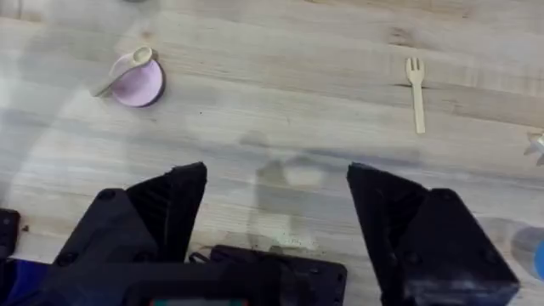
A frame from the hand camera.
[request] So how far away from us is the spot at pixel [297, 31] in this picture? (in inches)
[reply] Roughly 18.4in
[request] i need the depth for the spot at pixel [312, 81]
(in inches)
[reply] Roughly 18.3in
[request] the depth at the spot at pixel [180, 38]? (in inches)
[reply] Roughly 18.5in
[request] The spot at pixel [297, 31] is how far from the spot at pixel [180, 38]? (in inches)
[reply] Roughly 7.0in
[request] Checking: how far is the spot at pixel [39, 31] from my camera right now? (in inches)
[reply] Roughly 18.7in
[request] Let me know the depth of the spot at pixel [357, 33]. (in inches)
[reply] Roughly 18.3in
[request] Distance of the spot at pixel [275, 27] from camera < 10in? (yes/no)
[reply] No
